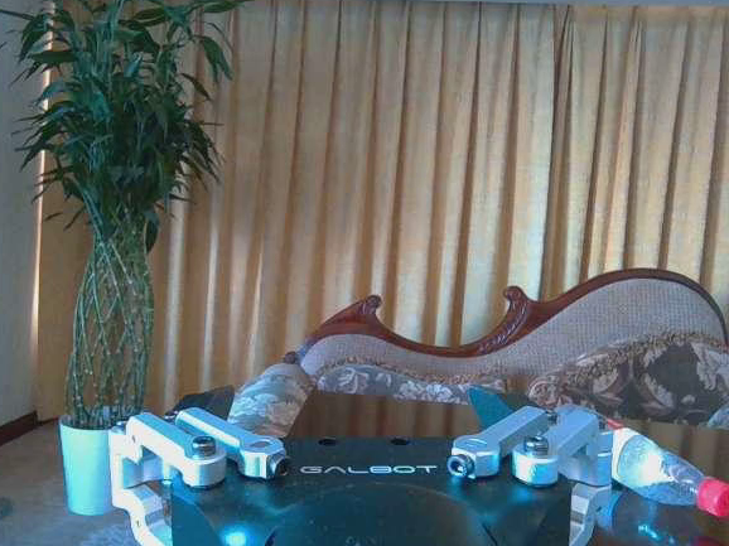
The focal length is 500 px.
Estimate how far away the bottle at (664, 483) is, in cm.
52.0
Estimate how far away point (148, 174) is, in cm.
188.5
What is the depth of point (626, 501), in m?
0.522
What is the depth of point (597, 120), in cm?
245.2
